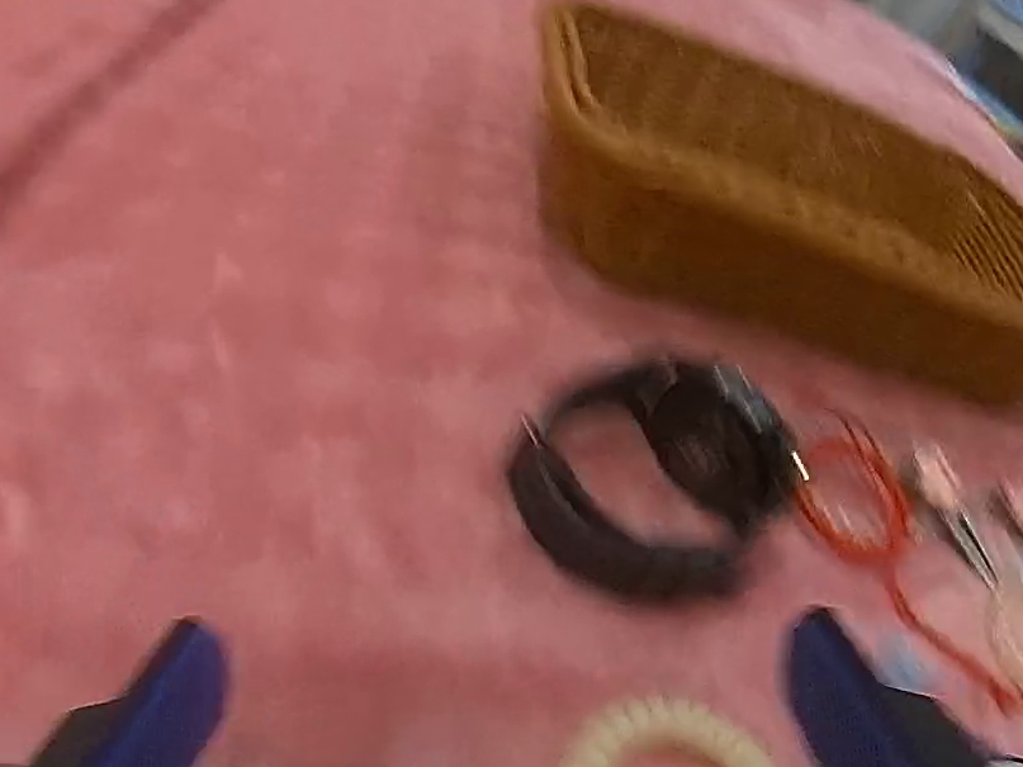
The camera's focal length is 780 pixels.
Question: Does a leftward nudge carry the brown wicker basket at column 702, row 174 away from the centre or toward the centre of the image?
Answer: Toward the centre.

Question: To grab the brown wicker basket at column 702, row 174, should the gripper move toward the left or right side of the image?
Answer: Right.

